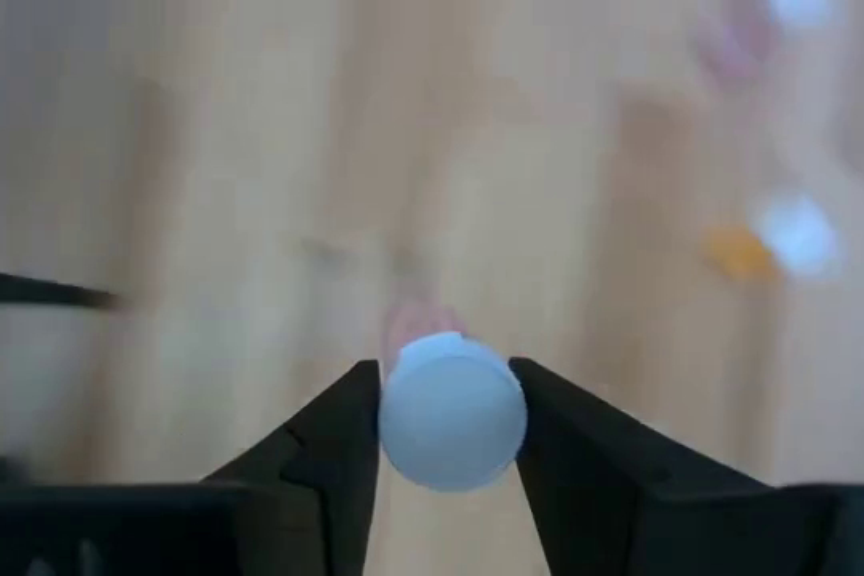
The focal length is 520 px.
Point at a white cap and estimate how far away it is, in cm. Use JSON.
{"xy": [452, 402], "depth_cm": 8.8}
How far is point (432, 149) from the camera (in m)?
0.31
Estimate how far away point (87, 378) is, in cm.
33.2
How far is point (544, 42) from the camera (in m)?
0.30
